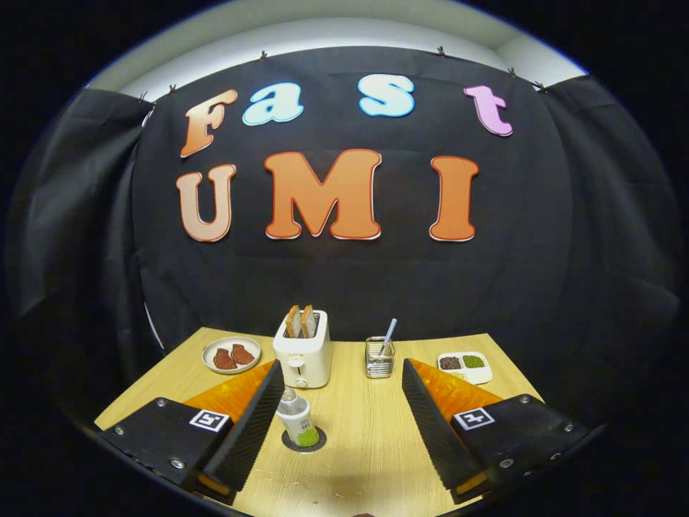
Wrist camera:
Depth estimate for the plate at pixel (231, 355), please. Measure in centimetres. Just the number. 58.5
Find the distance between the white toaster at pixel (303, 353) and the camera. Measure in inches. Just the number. 17.5
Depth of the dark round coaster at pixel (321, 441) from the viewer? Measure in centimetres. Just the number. 31.2
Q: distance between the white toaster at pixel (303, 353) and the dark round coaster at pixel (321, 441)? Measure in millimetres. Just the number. 222
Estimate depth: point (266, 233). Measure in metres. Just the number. 0.692
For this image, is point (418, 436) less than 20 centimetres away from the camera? No
